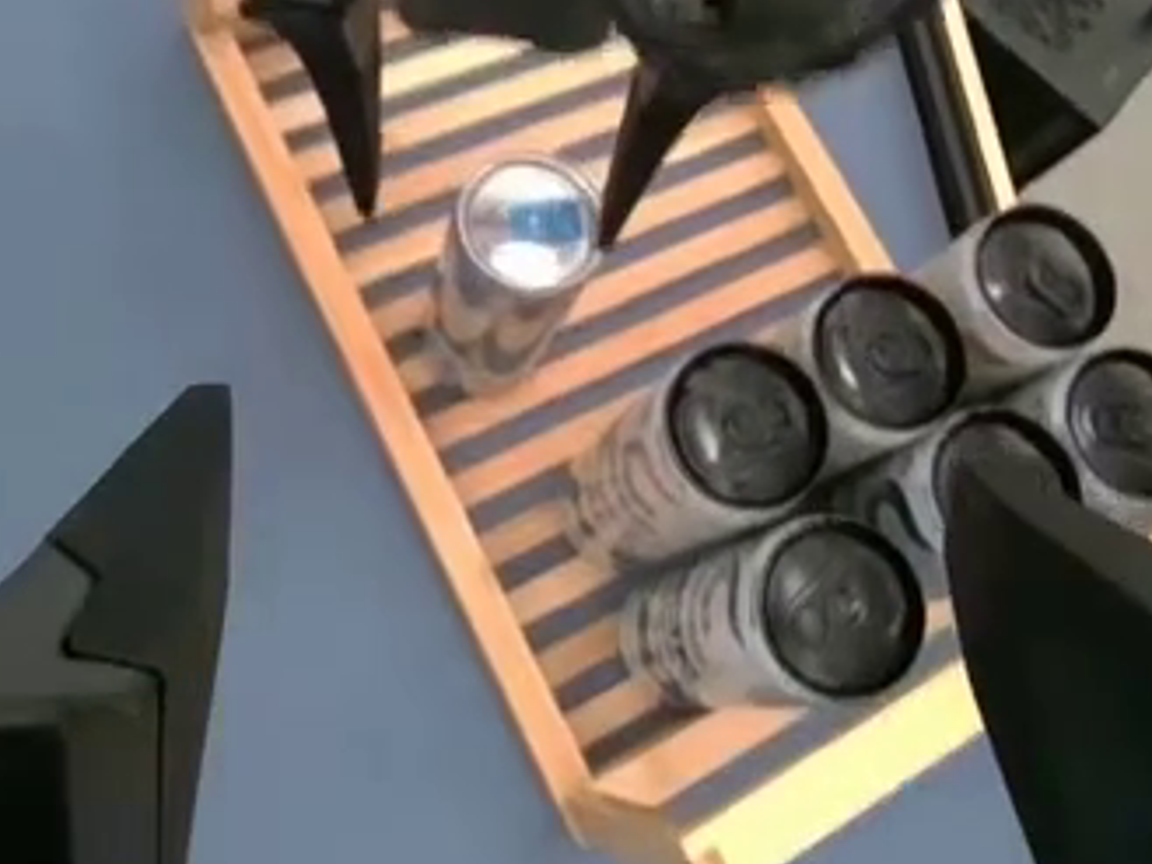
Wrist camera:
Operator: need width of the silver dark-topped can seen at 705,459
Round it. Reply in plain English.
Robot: The estimated width of the silver dark-topped can seen at 705,459 is 5 cm.
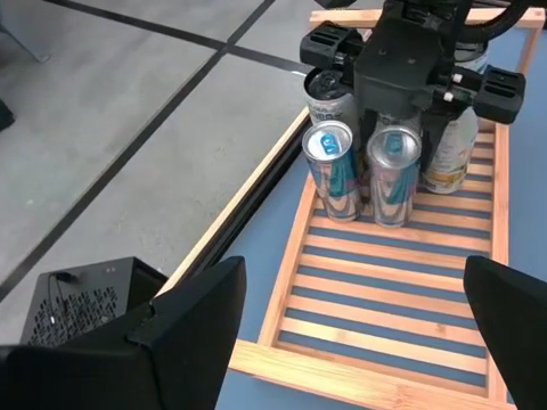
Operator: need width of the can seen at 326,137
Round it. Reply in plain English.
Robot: The estimated width of the can seen at 326,137 is 5 cm.
